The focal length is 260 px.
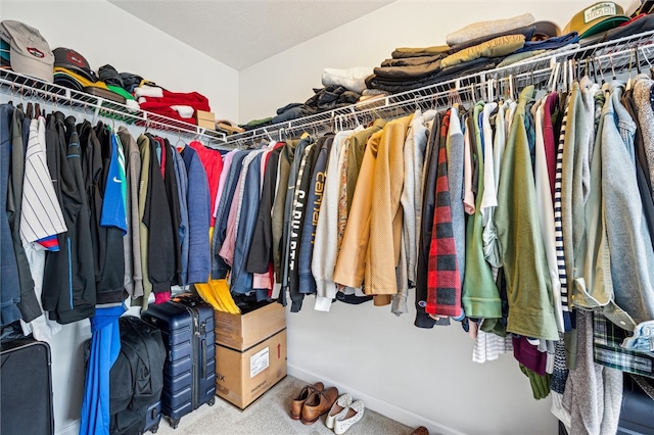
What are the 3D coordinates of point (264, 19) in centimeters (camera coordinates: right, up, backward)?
(-43, 135, -176)

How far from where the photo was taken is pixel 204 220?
129cm

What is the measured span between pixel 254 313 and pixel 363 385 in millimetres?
855

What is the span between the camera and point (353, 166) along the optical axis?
3.39 feet

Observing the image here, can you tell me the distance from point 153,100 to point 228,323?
1.46 m

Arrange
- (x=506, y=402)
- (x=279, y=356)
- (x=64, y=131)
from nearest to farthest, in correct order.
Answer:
(x=64, y=131) → (x=506, y=402) → (x=279, y=356)

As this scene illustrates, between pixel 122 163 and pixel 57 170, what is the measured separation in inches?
7.9

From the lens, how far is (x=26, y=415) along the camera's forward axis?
105 cm

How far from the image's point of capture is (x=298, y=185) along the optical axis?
3.59ft

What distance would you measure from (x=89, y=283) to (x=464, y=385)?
1.78 metres

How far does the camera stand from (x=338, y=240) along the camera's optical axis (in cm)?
99

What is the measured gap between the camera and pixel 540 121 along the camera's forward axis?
0.75 metres

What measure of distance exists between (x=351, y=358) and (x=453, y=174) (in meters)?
1.46

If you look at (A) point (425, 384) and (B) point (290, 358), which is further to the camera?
(B) point (290, 358)

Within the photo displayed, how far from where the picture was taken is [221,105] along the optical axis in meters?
2.28

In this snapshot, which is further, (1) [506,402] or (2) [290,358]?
(2) [290,358]

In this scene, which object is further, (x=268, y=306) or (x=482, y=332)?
(x=268, y=306)

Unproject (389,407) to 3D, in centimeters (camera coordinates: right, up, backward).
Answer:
(38, -117, -159)

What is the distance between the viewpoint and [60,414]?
1.41 meters

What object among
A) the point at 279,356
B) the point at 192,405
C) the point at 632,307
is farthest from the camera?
the point at 279,356

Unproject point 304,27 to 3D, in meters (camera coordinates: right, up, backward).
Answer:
(-0.16, 1.34, -1.83)

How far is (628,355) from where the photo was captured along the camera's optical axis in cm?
64

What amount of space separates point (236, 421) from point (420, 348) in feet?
3.88
